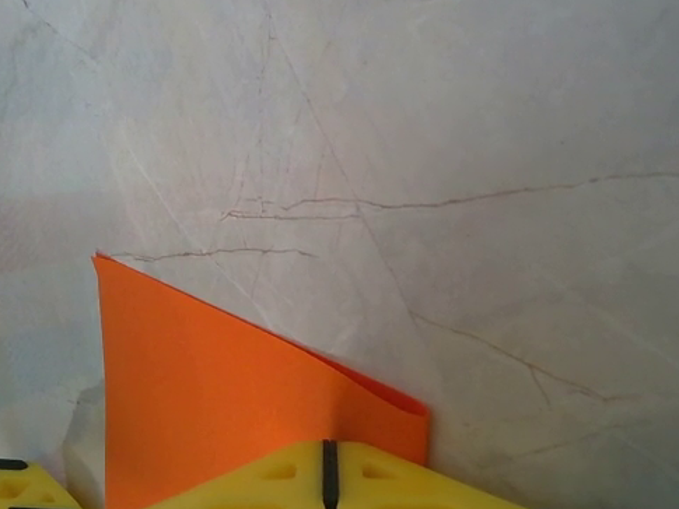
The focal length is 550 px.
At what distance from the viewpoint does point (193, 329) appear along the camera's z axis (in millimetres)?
112

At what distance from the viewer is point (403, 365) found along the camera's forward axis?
0.08 m

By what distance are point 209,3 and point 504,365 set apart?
0.07 m

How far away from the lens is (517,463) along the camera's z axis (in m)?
0.07

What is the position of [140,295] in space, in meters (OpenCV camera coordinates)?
(-0.045, 0.009, 0.123)

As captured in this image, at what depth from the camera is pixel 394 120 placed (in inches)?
2.90

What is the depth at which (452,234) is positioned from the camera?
2.82 inches

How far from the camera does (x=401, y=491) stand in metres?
0.07

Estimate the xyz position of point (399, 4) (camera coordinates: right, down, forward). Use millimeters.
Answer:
(8, -31, 69)

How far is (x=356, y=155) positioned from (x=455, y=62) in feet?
0.06

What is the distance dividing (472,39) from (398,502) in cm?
5.7

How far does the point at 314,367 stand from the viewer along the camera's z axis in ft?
0.30

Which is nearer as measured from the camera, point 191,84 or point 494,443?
point 494,443

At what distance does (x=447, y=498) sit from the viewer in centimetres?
6.9

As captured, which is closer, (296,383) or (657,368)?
(657,368)

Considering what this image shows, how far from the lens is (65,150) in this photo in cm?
13.2

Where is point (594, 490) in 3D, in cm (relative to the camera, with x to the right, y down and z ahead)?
(3.1, 2.9, 6.7)

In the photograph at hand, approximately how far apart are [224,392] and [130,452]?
0.169 ft

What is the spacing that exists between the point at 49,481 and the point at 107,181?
0.11 metres

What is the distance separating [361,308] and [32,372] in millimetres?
146
